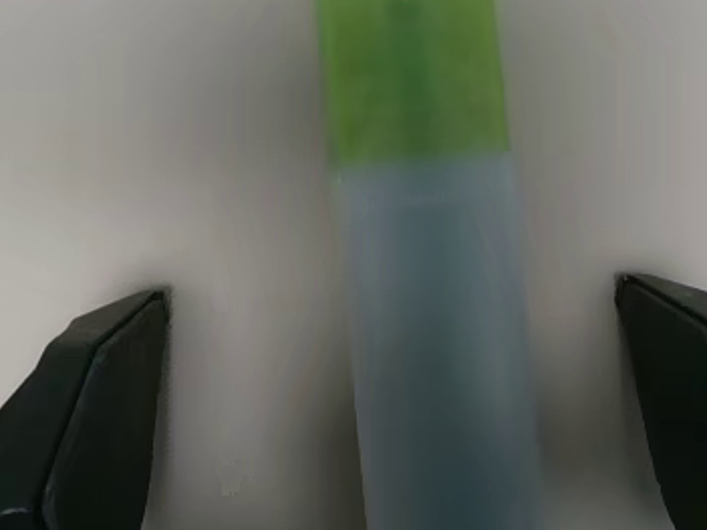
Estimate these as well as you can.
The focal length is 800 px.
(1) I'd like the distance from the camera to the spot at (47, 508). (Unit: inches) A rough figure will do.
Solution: 3
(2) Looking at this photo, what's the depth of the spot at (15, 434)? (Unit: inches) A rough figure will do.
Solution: 3
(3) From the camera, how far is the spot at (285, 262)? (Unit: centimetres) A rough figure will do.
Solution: 12
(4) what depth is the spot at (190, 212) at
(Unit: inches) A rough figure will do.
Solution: 5
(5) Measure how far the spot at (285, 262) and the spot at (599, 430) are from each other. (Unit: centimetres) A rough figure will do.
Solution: 5
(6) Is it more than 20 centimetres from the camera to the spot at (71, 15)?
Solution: No
